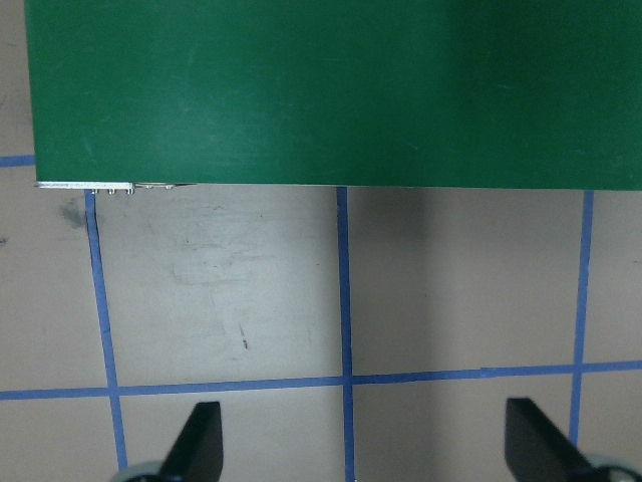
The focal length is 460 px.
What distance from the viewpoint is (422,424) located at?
493 millimetres

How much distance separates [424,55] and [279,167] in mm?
146

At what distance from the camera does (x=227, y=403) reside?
0.484m

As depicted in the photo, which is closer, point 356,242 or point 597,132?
point 597,132

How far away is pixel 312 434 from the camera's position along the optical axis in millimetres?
492

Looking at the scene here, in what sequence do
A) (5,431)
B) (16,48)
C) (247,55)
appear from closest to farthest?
(247,55) → (16,48) → (5,431)

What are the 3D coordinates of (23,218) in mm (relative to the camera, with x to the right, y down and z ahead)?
(-294, -19, 449)

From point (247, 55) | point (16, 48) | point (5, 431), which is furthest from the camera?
point (5, 431)

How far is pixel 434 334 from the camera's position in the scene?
18.79 inches

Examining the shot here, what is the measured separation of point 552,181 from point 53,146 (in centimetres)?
40.5

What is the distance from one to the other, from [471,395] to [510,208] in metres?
0.199

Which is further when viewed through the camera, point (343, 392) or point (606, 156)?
point (343, 392)

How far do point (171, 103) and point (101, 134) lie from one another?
0.198 ft

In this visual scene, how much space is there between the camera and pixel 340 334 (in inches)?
18.70

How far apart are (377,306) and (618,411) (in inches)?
11.35

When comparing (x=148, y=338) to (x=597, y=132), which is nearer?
(x=597, y=132)

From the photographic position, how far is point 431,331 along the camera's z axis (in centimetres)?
47.7

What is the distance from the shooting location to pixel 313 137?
37.2 cm

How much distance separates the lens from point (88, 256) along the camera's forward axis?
0.456m

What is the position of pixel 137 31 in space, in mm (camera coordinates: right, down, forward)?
(-147, -160, 359)

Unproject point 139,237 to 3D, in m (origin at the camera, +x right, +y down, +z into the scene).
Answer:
(-0.183, -0.001, 0.454)

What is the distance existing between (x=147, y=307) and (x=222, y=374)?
10.1 cm

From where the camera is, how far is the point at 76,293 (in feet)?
1.515
